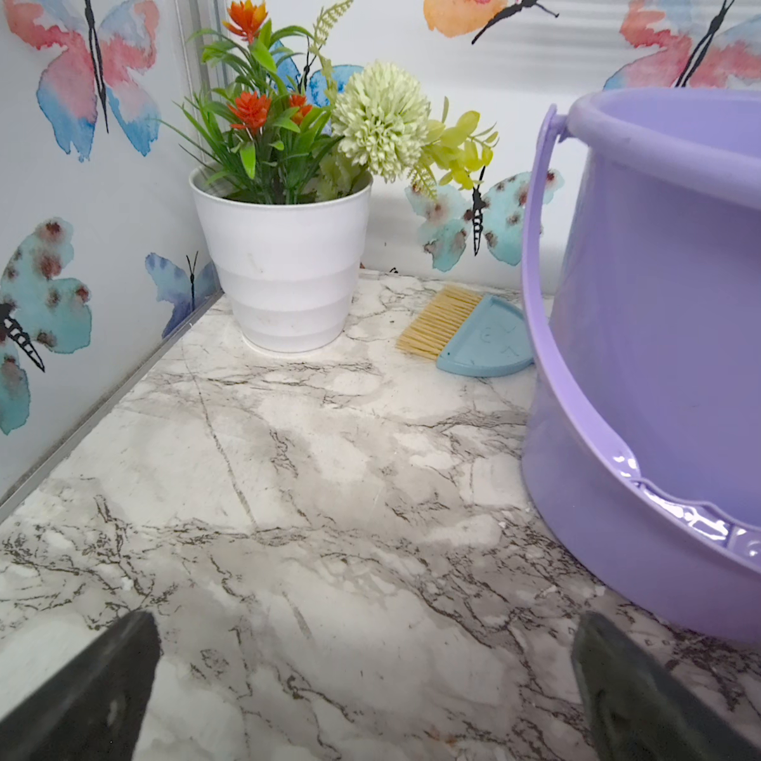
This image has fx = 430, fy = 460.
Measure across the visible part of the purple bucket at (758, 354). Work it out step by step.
Physical size ≈ 23.8 cm
Edge pixels: (741, 91), (741, 642)
Apparent size = 642 - 91 = 551 px
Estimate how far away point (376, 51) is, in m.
0.384
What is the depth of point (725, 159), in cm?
10.1
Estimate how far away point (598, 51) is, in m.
0.350
